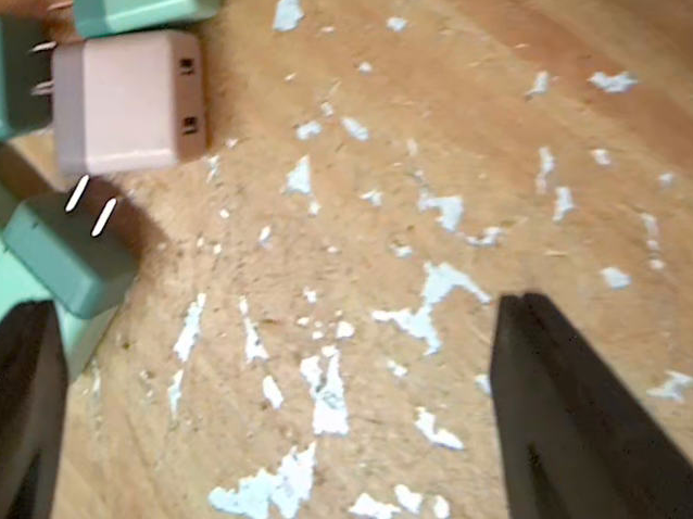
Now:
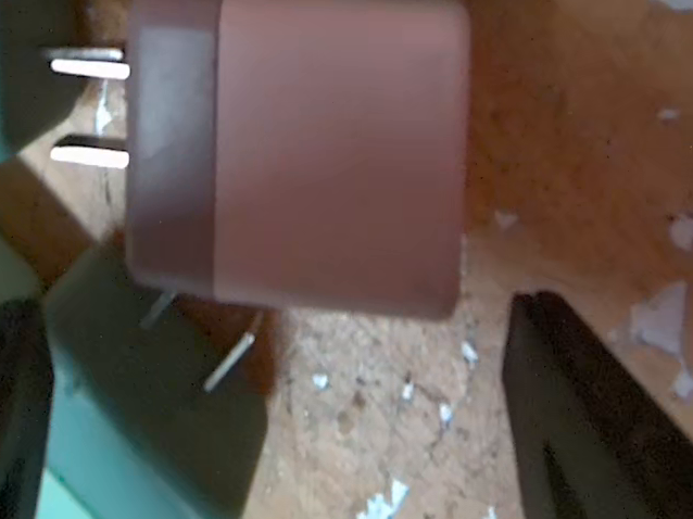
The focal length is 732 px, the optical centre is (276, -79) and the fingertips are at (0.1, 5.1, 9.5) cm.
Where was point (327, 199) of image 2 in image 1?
[125, 113]
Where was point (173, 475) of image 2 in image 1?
[80, 264]
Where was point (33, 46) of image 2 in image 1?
[22, 83]
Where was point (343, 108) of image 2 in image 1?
[129, 75]
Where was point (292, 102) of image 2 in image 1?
[110, 74]
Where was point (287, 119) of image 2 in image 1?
[109, 82]
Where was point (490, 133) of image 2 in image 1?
[220, 100]
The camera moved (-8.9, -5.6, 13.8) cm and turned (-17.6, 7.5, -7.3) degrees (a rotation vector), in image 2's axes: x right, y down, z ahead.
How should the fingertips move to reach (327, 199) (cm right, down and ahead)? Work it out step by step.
Same point in image 1: (125, 113)
Lens distortion: small
With the camera's turn undone = (125, 113) rotated by (17.6, -7.5, 7.3) degrees = (18, -140)
Disparity in y = -140 - 199 = -339 px
Pixels from centre = -140 - (-79) = -61 px
Depth = (focal length * move down - pixels from centre * move ahead) / disparity = (732 * (-5.6) - (-61) * 13.8) / (-339) = (-4099.2 - (-841.8)) / (-339) = -3257.4 / (-339) = 9.6 cm
Right of the camera: about 0.7 cm
Down from the camera: about 3.4 cm
From the fingertips = (right, down, depth) - fingertips = (0.7, 3.4, 9.6) - (0.1, 5.1, 9.5) = (0.6, -1.7, 0.1) cm
Between the fingers? maybe
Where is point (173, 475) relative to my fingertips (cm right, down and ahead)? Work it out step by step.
Same point in image 1: (80, 264)
Lens distortion: small
With the camera's turn undone = (80, 264) rotated by (17.6, -7.5, 7.3) degrees = (-33, -5)
Disparity in y = -5 - 475 = -480 px
Pixels from centre = -5 - (-79) = 74 px
Depth = (focal length * move down - pixels from centre * move ahead) / disparity = (732 * (-5.6) - 74 * 13.8) / (-480) = (-4099.2 - 1021.2) / (-480) = -5120.4 / (-480) = 10.7 cm
Right of the camera: about -1.5 cm
Down from the camera: about 7.6 cm
From the fingertips = (right, down, depth) - fingertips = (-1.5, 7.6, 10.7) - (0.1, 5.1, 9.5) = (-1.6, 2.5, 1.2) cm
Between the fingers? no
